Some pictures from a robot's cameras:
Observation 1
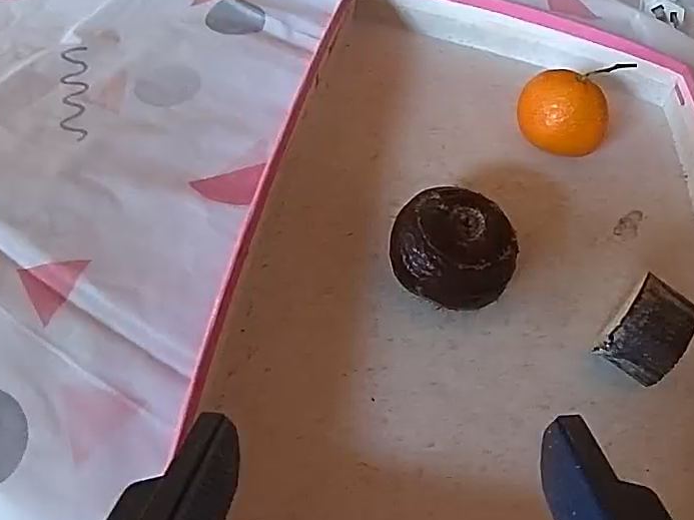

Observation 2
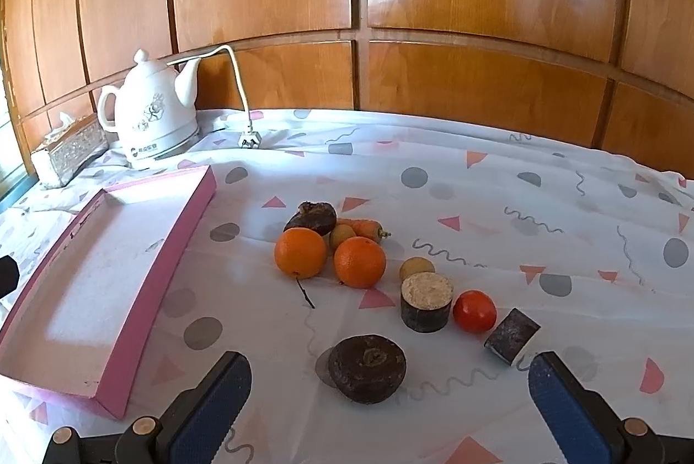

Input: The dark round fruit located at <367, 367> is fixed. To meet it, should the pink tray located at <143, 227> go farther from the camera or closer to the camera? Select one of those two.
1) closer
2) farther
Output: 1
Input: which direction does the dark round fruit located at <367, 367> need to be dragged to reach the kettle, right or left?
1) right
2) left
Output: 2
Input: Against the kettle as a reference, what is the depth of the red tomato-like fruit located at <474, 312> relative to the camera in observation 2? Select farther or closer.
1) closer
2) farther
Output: 1
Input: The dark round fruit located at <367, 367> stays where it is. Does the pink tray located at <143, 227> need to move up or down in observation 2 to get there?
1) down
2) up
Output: 1
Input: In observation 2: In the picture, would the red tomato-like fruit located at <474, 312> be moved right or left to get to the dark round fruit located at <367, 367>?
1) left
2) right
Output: 1
